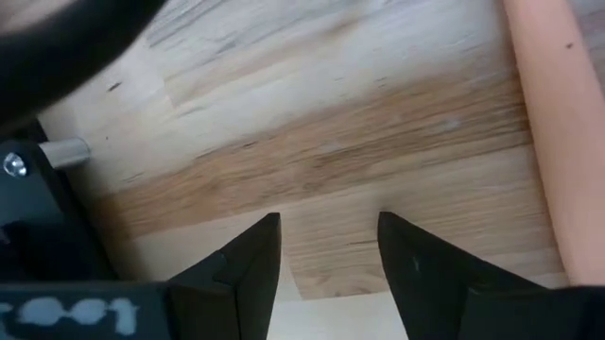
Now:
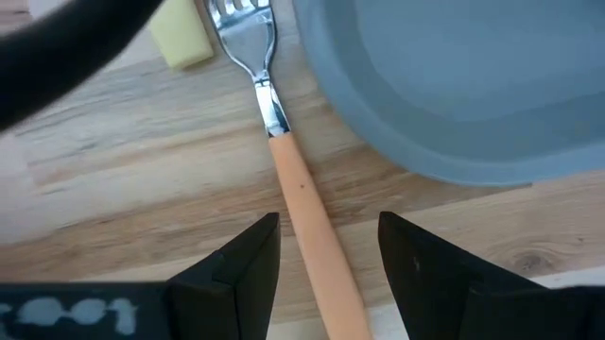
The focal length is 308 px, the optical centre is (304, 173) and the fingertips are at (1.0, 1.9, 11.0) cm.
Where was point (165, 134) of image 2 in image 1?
[328, 11]
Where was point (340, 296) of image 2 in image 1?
out of view
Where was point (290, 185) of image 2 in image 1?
[545, 47]
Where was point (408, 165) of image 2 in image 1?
out of view
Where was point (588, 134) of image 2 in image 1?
out of view
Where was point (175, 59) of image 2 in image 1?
out of view
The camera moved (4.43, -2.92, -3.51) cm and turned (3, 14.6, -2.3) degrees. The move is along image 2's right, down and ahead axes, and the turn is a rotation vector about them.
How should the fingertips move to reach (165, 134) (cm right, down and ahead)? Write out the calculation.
In image 1: (328, 11)
Lens distortion: small
With the camera's turn undone = (328, 11) rotated by (-3, -14.6, 2.3) degrees = (255, 29)
Parallax in y = 29 − 134 = -105 px
Pixels from centre = 29 − 173 = -144 px
Depth = (focal length × move down − pixels from centre × move ahead) / parallax = (308 × (-2.92) − (-144) × (-3.51)) / (-105) = (-899.36 − 505.44) / (-105) = -1404.8 / (-105) = 13.4 cm
Right of the camera = (x − centre x) × depth / focal length = (165 − 304) × 13.4 / 308 = -6.0 cm
Down from the camera = (y − centre y) × depth / focal length = (134 − 173) × 13.4 / 308 = -1.7 cm
Offset = (right, down, depth) − fingertips = (-6.0, -1.7, 13.4) − (1.0, 1.9, 11.0) = (-7.0, -3.6, 2.4) cm
Between the fingers? no
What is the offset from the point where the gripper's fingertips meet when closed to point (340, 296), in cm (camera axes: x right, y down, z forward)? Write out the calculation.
In image 1: out of view, so can't triangulate
Estimated depth ≈ 13.7 cm
Right of the camera = (x − centre x) × depth / focal length = (340 − 304) × 13.7 / 308 = 1.6 cm
Down from the camera = (y − centre y) × depth / focal length = (296 − 173) × 13.7 / 308 = 5.5 cm
Offset = (right, down, depth) − fingertips = (1.6, 5.5, 13.7) − (1.0, 1.9, 11.0) = (0.6, 3.6, 2.7) cm
Between the fingers? no
